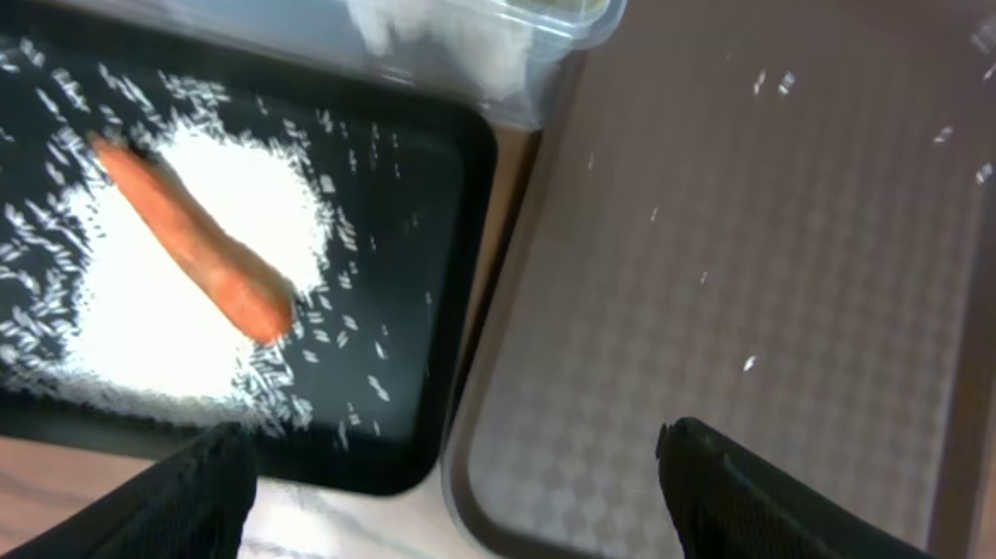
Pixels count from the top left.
(1) Euclidean distance, fingertips → the black tray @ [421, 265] (mm)?
Solution: 203mm.
(2) Euclidean distance, fingertips → the carrot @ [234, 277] (mm)?
Solution: 190mm.
